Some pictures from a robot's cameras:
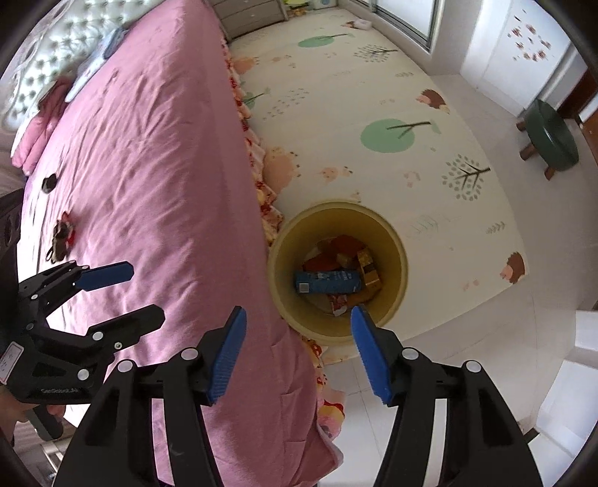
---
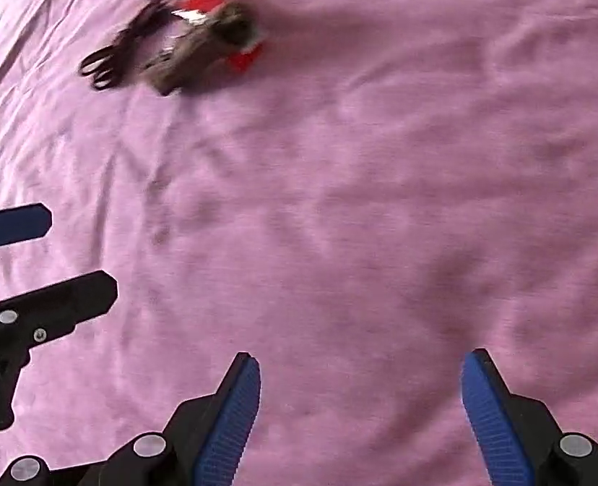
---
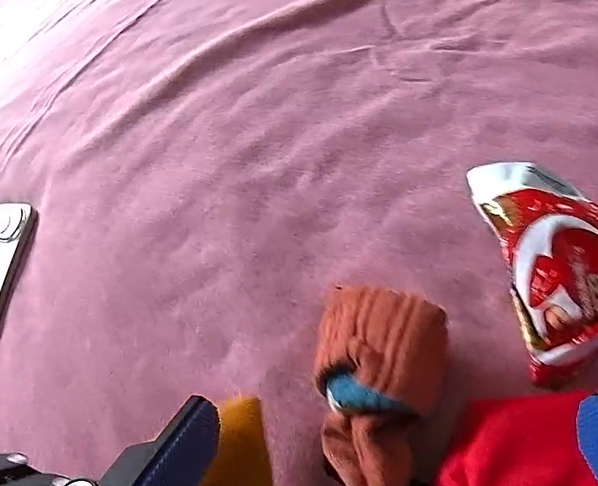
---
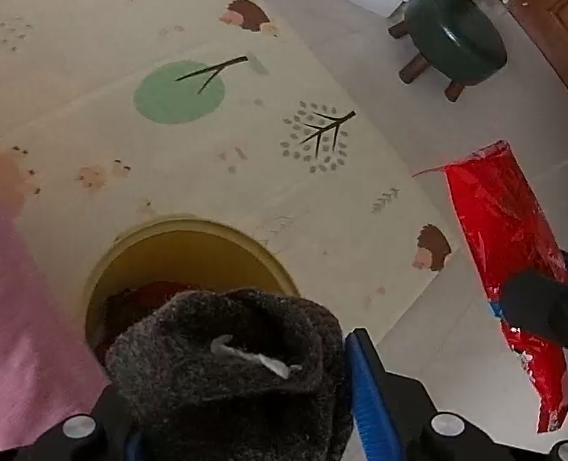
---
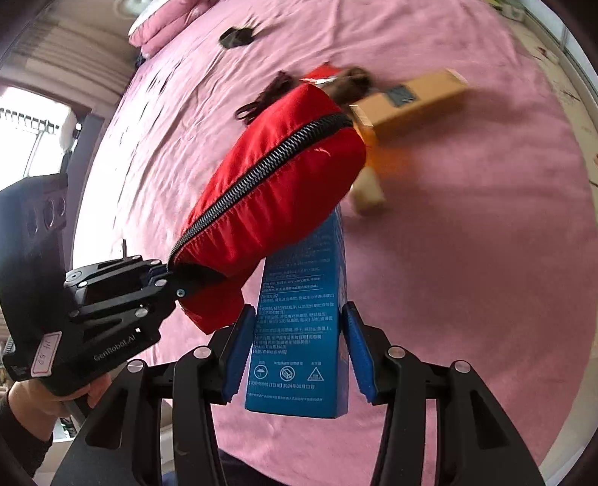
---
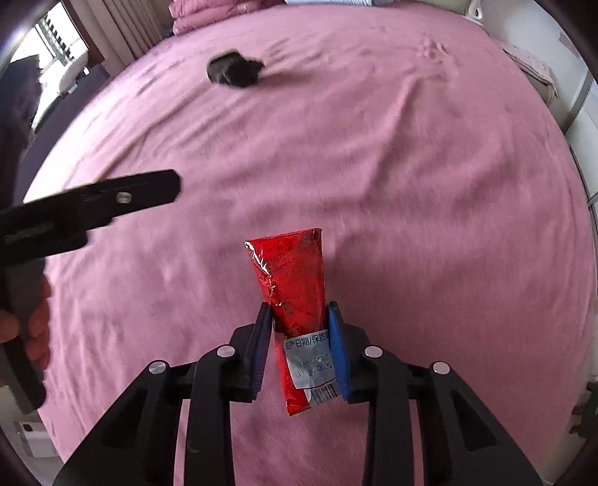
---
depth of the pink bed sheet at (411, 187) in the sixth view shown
0.159 m.
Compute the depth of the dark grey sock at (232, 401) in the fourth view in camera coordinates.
0.078 m.
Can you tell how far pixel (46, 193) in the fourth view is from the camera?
0.698 m.
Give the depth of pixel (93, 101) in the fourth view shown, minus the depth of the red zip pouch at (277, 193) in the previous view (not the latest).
0.697 m.
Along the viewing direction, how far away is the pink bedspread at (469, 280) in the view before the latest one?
0.159 m.
